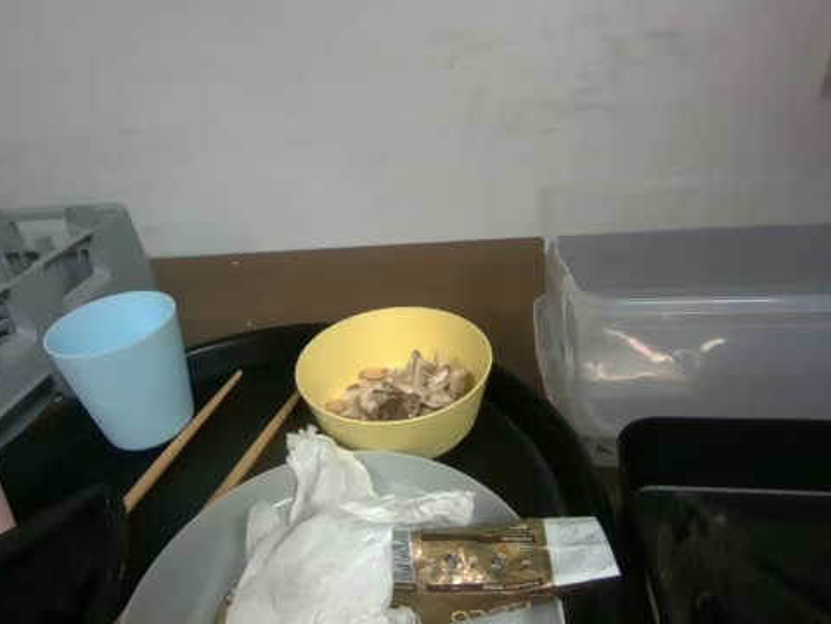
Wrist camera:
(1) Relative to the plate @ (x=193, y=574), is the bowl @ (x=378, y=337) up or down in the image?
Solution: Up
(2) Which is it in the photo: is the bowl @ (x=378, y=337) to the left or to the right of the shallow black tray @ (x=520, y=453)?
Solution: Left
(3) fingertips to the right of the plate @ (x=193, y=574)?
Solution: Yes
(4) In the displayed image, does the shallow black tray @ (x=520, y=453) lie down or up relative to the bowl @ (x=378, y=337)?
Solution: Down
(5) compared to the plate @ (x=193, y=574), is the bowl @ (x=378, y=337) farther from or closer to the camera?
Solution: Farther
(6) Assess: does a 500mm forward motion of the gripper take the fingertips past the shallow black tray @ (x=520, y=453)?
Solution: Yes
